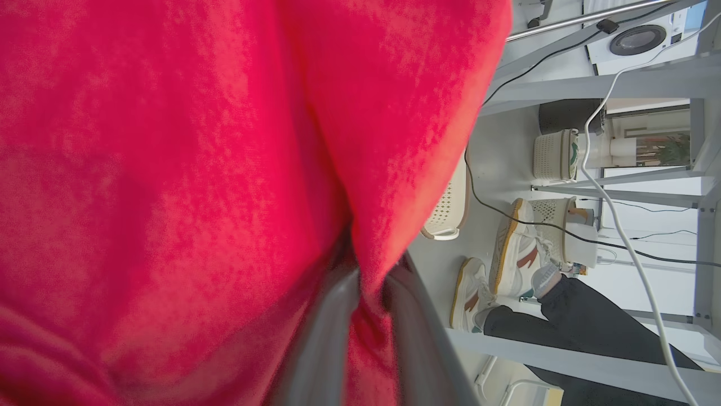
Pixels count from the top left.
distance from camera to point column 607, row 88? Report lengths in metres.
Approx. 0.529 m.
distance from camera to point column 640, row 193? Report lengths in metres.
Approx. 1.050 m.
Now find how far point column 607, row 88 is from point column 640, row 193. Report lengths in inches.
Approx. 32.8 in.
